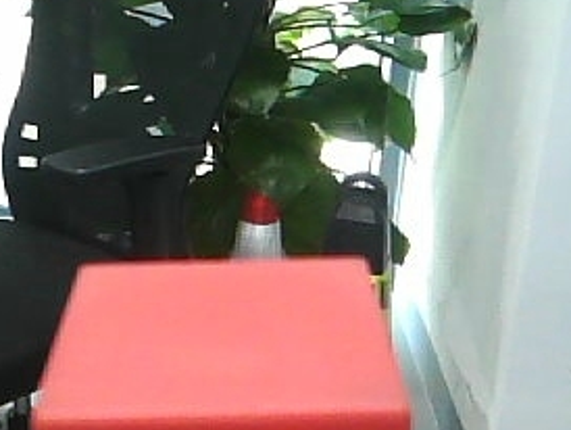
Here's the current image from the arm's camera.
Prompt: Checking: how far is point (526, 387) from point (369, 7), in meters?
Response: 0.828 meters

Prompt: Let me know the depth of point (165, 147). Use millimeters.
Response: 1304 millimeters

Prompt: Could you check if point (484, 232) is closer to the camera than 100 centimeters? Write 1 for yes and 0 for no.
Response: 0

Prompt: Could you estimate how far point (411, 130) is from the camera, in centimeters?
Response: 207.3 centimeters

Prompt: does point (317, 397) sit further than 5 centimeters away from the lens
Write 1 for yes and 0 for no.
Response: 1

